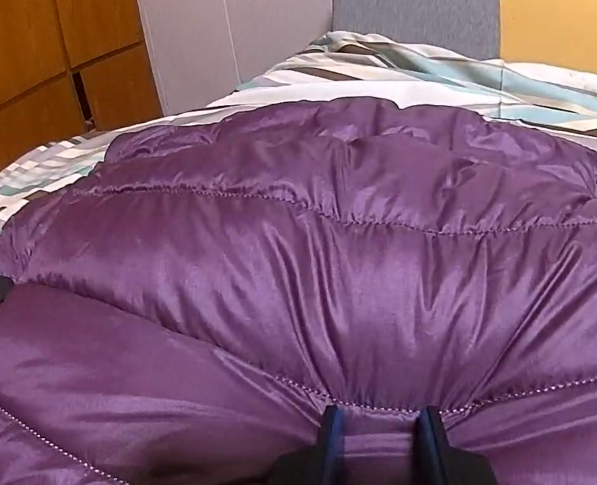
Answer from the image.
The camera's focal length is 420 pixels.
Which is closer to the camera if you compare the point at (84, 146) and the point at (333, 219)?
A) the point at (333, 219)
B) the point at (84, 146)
A
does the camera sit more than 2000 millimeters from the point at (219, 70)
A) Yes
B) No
B
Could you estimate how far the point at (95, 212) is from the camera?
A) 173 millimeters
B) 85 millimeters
A
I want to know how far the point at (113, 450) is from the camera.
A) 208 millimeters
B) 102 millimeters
B
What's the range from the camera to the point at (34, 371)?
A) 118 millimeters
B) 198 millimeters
A
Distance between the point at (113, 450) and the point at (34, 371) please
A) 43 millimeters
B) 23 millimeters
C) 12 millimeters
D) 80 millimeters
A
